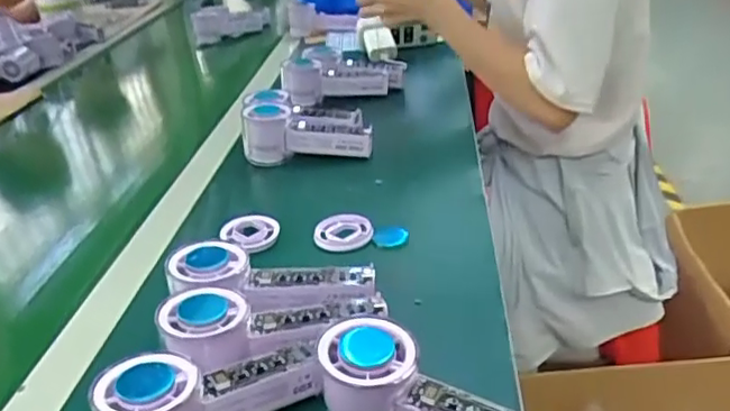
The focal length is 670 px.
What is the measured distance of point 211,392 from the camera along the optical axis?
38.9 cm

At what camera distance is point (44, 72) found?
122.4cm

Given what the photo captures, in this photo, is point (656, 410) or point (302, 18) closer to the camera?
point (656, 410)

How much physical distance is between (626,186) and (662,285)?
0.561 feet

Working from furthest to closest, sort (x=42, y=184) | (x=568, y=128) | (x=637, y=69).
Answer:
1. (x=42, y=184)
2. (x=637, y=69)
3. (x=568, y=128)

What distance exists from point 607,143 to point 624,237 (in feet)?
0.517

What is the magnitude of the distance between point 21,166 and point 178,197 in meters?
1.323

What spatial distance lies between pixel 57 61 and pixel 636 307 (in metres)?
1.099

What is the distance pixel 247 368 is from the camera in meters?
0.406

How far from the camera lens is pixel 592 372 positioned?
97.2 cm

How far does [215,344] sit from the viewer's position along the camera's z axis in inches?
16.20

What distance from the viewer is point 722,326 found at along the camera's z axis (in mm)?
1227

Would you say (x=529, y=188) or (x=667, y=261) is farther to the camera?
(x=667, y=261)

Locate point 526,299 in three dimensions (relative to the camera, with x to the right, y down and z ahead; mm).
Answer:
(234, 136, 970)

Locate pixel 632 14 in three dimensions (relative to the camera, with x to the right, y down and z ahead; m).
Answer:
(0.355, -0.253, 0.886)

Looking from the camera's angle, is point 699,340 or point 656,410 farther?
point 699,340

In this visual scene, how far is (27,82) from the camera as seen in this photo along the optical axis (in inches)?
46.66

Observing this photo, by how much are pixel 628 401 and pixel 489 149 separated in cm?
42.8

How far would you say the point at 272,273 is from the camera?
0.492 m

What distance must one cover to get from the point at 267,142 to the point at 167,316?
1.162 feet

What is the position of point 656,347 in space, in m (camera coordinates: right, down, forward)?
(0.542, 0.264, 1.244)

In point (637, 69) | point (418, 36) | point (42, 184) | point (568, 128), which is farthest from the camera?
point (42, 184)

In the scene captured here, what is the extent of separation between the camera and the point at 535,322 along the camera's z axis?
0.992m
